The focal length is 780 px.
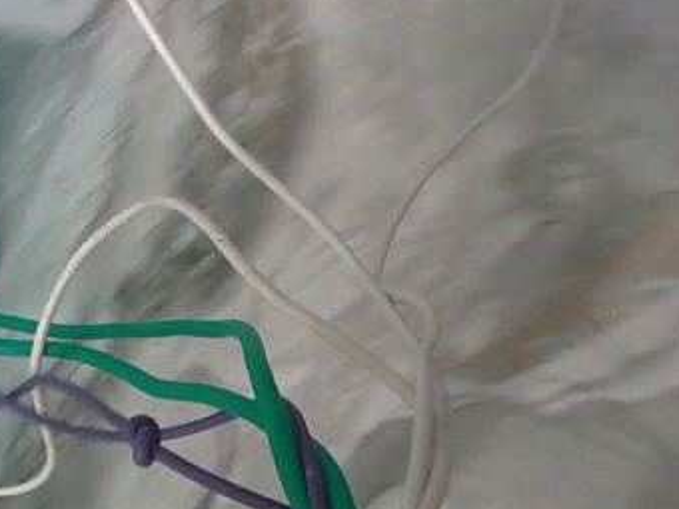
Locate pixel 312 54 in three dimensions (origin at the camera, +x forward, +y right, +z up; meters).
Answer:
(0.214, -0.007, 0.053)

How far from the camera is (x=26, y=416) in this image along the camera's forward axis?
0.827 ft

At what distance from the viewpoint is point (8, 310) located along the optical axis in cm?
27.3

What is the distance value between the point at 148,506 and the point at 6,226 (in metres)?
0.122

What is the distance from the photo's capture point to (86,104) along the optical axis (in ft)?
0.876

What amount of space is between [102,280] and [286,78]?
0.088 meters

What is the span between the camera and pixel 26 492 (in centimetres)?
25.0

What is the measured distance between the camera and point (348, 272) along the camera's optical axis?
0.195 metres

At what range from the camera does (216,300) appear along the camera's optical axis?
218 mm

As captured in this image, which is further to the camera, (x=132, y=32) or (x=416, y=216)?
(x=132, y=32)

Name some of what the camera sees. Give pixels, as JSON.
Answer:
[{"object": "small knot", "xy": [140, 442]}]

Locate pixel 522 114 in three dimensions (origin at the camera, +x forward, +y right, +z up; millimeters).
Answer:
(176, 41, 31)

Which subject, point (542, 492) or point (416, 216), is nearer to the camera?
point (542, 492)

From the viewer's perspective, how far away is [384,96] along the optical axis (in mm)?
198

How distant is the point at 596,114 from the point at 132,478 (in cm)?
16.0

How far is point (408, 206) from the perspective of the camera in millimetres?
188

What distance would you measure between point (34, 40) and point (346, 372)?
187mm

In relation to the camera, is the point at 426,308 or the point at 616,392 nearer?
the point at 616,392
